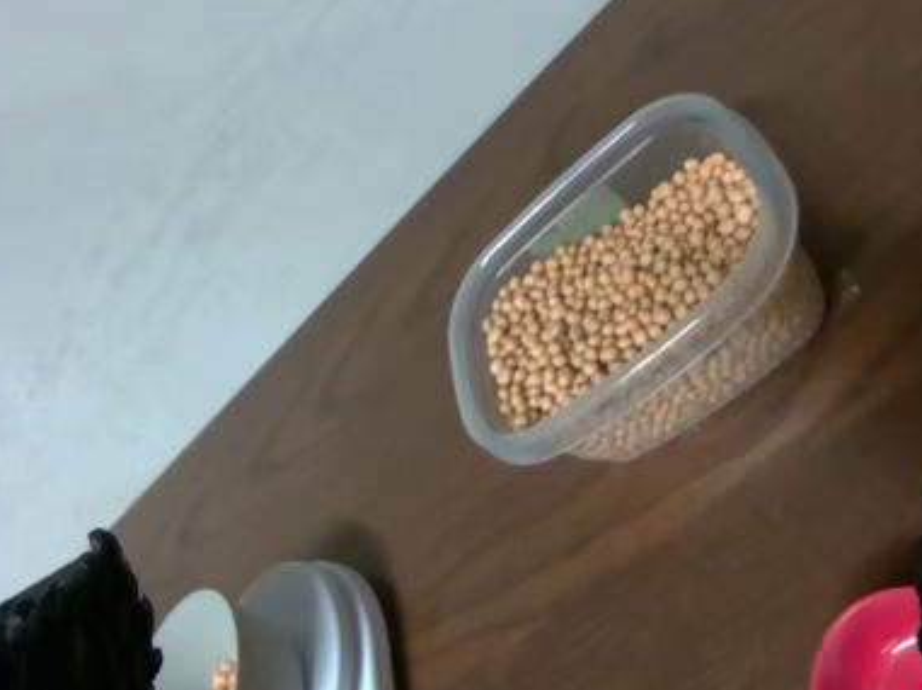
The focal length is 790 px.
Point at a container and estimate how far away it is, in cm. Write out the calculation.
Position in the image: (751, 323)
Endpoints: (462, 414), (791, 179)
Span in the image = sqrt((791 - 462)**2 + (414 - 179)**2) = 404 px
Real span ~ 15.9 cm
Depth = focal length * real span / span in the image = 790 * 15.9 / 404 = 31.1 cm
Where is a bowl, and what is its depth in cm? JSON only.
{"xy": [209, 635], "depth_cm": 43.3}
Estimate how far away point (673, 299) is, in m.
0.317
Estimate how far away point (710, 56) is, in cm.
43.4
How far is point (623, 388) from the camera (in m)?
0.278
